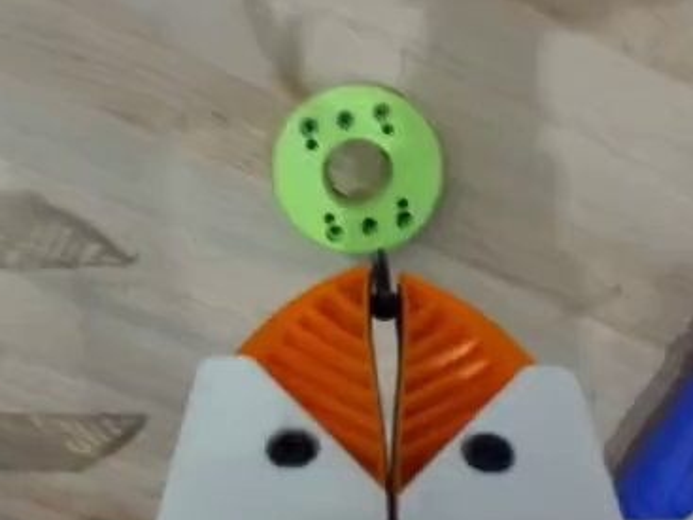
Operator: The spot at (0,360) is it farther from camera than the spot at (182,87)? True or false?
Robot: true
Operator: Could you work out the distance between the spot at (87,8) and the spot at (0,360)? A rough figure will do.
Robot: 8 in
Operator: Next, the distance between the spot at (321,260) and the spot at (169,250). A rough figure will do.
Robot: 3 in
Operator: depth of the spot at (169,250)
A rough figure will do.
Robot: 16 in
